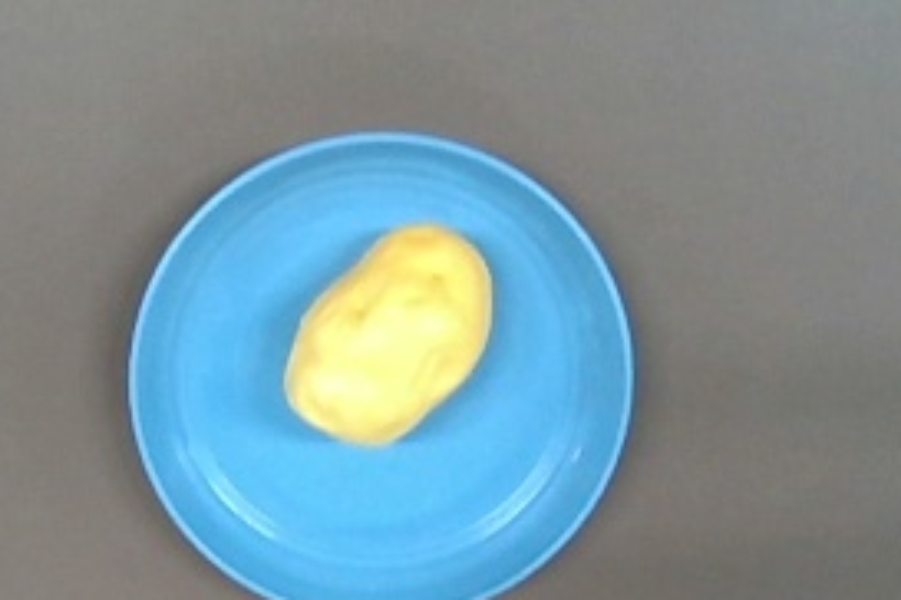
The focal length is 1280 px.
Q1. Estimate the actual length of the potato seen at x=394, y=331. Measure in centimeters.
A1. roughly 9.2 centimeters

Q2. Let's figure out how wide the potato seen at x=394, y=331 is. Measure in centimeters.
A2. roughly 5.9 centimeters

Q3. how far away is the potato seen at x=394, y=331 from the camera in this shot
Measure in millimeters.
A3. roughly 475 millimeters

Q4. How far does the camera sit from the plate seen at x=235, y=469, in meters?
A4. roughly 0.536 meters

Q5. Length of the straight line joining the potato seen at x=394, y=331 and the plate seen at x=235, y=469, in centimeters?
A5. roughly 10.2 centimeters

